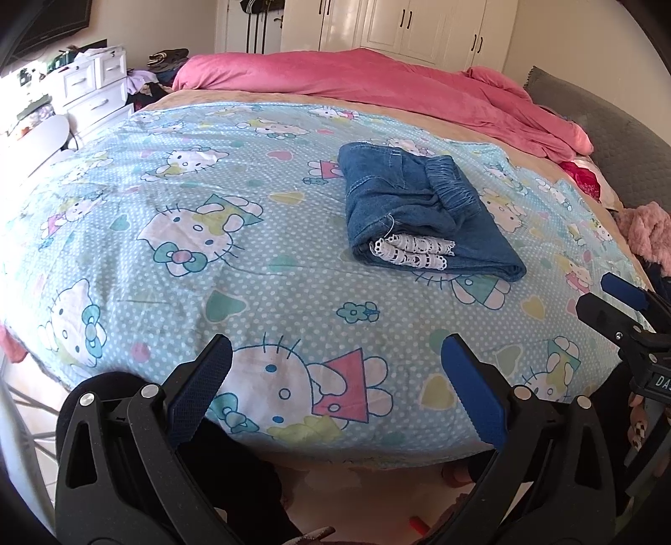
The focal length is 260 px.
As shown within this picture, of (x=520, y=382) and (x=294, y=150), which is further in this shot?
(x=294, y=150)

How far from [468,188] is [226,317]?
242 millimetres

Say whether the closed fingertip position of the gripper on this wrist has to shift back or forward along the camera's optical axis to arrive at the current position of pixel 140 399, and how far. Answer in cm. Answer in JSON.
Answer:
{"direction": "back", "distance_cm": 7.4}

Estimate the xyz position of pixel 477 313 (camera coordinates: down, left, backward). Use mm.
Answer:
(39, -121, -193)

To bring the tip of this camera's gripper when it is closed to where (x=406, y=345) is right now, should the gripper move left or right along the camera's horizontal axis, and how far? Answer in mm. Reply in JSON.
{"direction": "right", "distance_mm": 50}

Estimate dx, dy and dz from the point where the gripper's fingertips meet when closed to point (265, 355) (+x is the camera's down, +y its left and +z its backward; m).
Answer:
(0.022, 0.045, -0.026)

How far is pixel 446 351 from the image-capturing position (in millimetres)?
105

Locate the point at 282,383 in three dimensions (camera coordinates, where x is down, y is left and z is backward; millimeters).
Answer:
(73, 34, -149)

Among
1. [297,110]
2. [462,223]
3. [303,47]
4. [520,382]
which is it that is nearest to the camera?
[520,382]

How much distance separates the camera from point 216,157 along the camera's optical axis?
12.30 inches

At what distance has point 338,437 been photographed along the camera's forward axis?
141 mm

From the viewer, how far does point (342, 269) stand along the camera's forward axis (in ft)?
0.678

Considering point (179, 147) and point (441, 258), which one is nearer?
point (441, 258)

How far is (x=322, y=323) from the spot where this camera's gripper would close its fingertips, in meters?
0.045

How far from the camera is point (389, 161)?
0.273 meters

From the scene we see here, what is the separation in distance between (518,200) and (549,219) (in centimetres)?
7.9

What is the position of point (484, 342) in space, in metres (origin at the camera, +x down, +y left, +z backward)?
(0.060, -0.121, -0.177)

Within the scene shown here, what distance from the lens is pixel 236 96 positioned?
56.8cm

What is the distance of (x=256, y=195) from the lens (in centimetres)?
25.9

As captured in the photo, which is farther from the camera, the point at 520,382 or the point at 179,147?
the point at 179,147

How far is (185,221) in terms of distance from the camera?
211mm

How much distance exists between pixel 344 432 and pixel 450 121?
90.8cm

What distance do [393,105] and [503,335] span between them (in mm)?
730

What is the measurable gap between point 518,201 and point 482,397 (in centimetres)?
45.3

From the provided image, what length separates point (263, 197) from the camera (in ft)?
0.846

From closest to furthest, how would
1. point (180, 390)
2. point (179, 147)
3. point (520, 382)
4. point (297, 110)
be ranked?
point (180, 390)
point (520, 382)
point (179, 147)
point (297, 110)

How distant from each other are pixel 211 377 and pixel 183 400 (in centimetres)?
2.2
